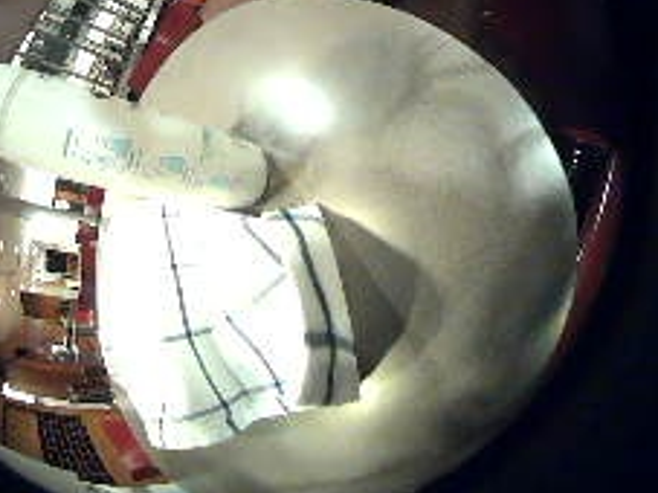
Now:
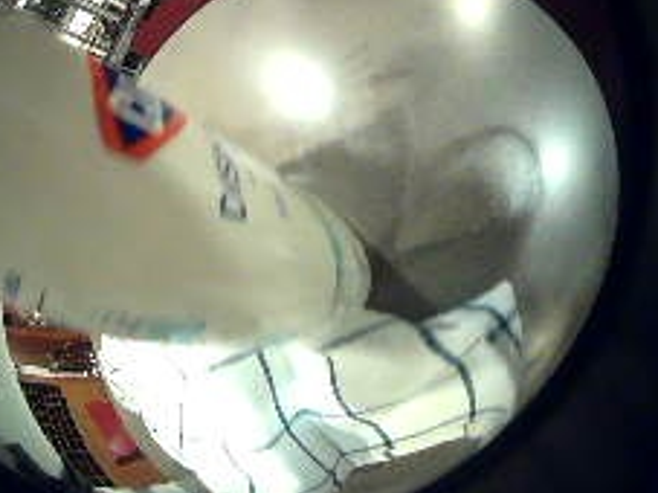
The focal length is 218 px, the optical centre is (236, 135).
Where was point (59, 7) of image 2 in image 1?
[61, 48]
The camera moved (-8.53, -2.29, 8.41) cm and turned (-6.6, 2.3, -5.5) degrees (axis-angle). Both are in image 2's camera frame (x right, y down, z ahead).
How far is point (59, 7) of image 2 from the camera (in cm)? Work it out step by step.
Same point in image 1: (61, 48)
Lens distortion: too large to triangulate
Depth by eye ≈ 315.5 cm
